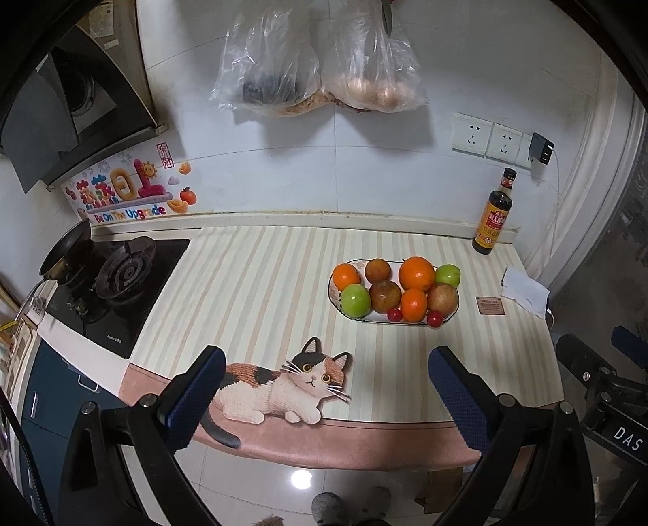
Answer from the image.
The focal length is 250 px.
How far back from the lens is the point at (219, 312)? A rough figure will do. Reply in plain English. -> I'd say 20in.
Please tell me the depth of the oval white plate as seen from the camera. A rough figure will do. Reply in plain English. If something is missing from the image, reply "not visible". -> Estimated at 18in.
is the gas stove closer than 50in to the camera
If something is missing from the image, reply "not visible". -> yes
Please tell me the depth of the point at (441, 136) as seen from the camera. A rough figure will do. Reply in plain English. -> 17in or so.
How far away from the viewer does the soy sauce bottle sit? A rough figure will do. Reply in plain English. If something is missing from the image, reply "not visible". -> Maybe 19in.
